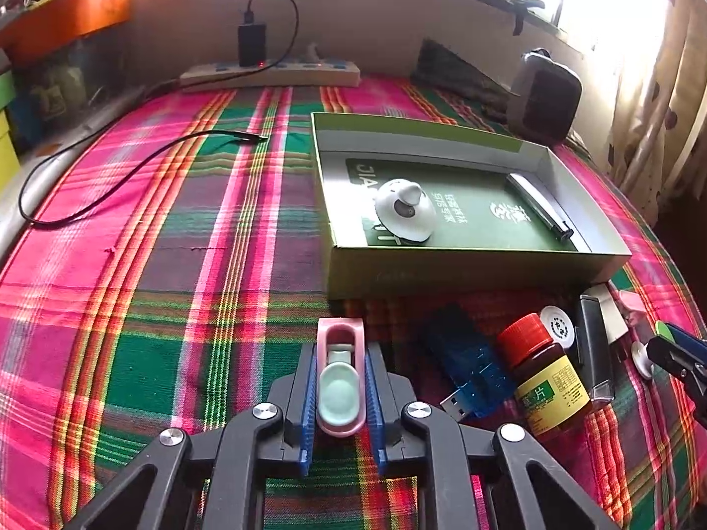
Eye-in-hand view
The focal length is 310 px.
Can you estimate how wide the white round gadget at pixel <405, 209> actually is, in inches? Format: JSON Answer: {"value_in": 1.6}
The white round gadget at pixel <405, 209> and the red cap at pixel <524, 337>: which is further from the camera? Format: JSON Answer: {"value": "white round gadget"}
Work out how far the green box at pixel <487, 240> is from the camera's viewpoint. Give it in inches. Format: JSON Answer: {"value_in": 7.4}
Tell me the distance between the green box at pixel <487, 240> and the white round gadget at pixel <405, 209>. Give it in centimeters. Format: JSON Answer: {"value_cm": 7.0}
